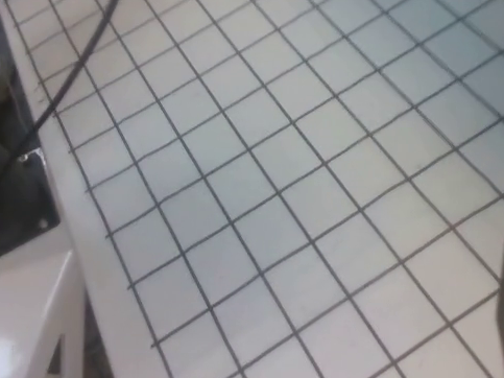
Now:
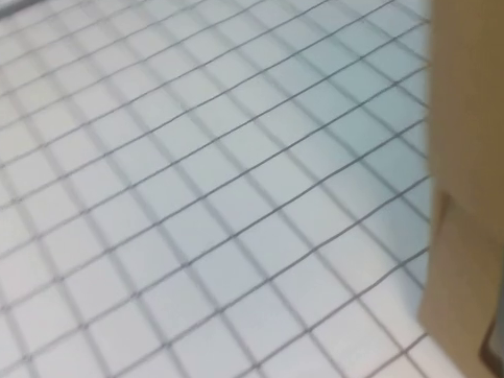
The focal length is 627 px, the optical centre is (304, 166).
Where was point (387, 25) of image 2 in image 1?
out of view
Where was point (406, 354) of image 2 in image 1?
out of view
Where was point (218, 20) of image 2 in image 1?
out of view
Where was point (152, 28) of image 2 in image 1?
out of view
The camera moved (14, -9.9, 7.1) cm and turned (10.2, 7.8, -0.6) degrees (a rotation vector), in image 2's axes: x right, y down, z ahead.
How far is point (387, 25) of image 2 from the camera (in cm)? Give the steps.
Same point in image 1: out of view, so can't triangulate
Depth ≈ 62.2 cm
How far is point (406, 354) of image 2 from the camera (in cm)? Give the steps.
Same point in image 1: out of view, so can't triangulate
Depth ≈ 39.4 cm
